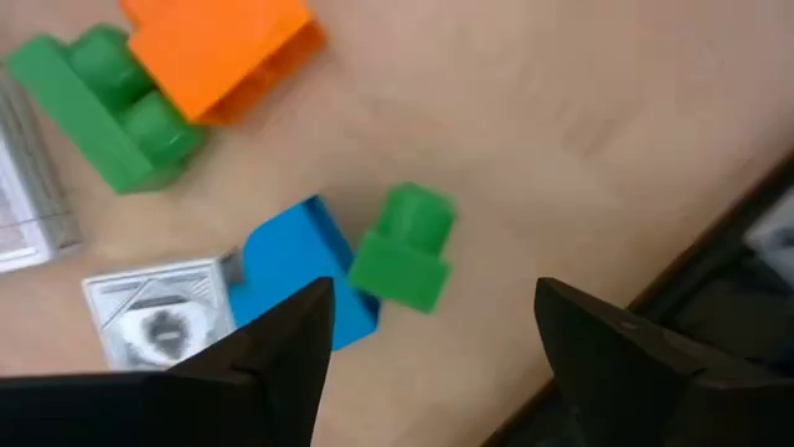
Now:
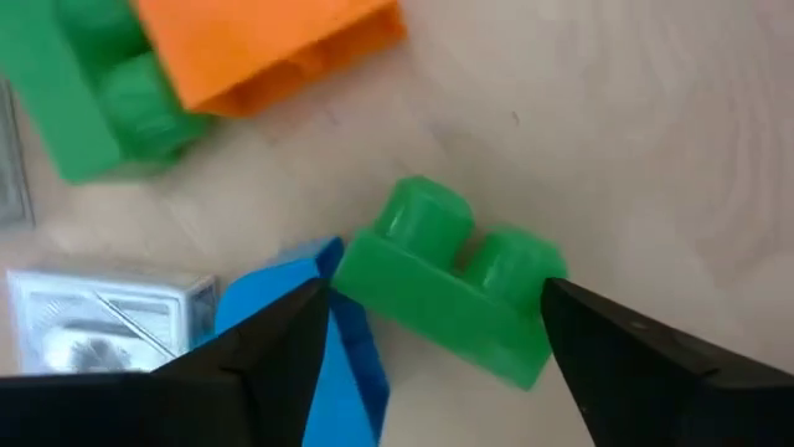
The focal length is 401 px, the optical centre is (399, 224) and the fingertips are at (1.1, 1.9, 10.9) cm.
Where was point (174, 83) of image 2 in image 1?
[176, 106]
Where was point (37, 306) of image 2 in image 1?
[108, 299]
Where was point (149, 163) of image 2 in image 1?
[168, 170]
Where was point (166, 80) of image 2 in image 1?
[170, 105]
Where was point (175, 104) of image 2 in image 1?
[180, 122]
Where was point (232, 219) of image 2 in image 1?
[237, 200]
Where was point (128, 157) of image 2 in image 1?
[156, 167]
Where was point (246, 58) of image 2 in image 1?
[222, 79]
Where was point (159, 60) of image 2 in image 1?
[161, 92]
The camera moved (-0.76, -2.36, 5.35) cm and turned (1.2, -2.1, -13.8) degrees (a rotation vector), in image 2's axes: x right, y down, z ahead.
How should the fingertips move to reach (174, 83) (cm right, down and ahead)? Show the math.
Match in image 1: (176, 106)
Lens distortion: small
Corrected for the turn = (176, 106) rotated by (-1.2, 2.1, 13.8) degrees = (229, 70)
Parallax in x = 229 - 174 = 55 px
Pixels from centre = 229 - 399 = -170 px
Depth = (focal length * move right - pixels from centre * move ahead) / parallax = (401 * (-0.76) - (-170) * 5.35) / 55 = (-304.76 - (-909.5)) / 55 = 604.74 / 55 = 11.0 cm
Right of the camera = (x - centre x) * depth / focal length = (174 - 399) * 11.0 / 401 = -6.2 cm
Down from the camera = (y - centre y) * depth / focal length = (83 - 224) * 11.0 / 401 = -3.9 cm
From the fingertips = (right, down, depth) - fingertips = (-6.2, -3.9, 11.0) - (1.1, 1.9, 10.9) = (-7.3, -5.8, 0.1) cm
Would closing now pinch that exact spot? no
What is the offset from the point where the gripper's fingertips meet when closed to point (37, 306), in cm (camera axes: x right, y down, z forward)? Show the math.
Match in image 1: (108, 299)
Lens distortion: small
Corrected for the turn = (108, 299) rotated by (-1.2, 2.1, 13.8) degrees = (119, 237)
Parallax in x = 119 - 37 = 82 px
Pixels from centre = 119 - 399 = -280 px
Depth = (focal length * move right - pixels from centre * move ahead) / parallax = (401 * (-0.76) - (-280) * 5.35) / 82 = (-304.76 - (-1498)) / 82 = 1193.24 / 82 = 14.6 cm
Right of the camera: about -13.4 cm
Down from the camera: about 3.0 cm
From the fingertips = (right, down, depth) - fingertips = (-13.4, 3.0, 14.6) - (1.1, 1.9, 10.9) = (-14.5, 1.1, 3.7) cm
Would closing now pinch that exact spot? no
